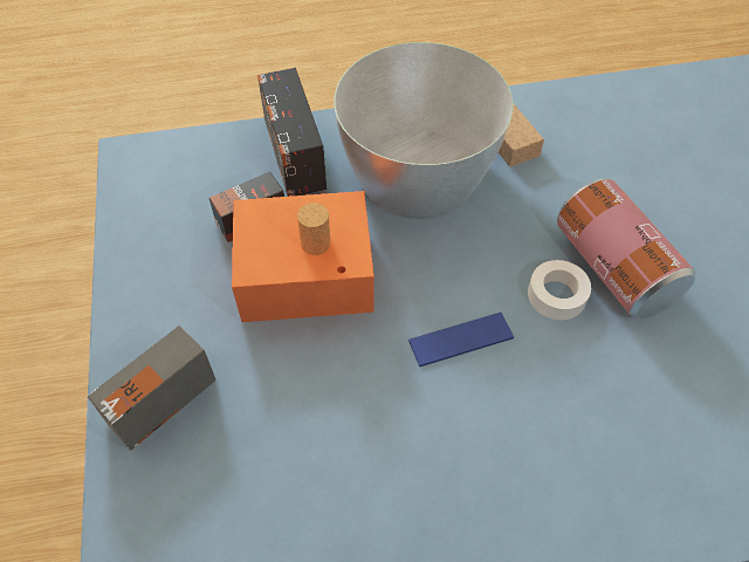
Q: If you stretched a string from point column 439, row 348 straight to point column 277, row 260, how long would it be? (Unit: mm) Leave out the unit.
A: 163
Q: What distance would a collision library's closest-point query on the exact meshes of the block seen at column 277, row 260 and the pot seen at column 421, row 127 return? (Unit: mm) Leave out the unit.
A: 15
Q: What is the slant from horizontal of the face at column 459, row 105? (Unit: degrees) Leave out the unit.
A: 75
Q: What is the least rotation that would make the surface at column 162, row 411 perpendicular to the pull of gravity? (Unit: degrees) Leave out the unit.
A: 90
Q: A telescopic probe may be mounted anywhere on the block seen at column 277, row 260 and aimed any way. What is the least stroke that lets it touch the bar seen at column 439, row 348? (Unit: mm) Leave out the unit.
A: 44
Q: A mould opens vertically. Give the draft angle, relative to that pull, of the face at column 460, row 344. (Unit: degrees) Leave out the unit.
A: 89
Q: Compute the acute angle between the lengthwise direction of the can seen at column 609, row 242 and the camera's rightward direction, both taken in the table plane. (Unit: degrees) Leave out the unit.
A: 64
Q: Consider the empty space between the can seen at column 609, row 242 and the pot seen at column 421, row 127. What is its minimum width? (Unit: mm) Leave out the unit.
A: 77
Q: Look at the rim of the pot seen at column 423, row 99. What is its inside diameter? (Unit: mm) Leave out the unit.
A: 166
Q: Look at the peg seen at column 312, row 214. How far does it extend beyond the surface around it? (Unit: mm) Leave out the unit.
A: 40
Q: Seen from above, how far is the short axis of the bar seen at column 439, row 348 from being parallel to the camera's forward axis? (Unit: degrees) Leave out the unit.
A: 19
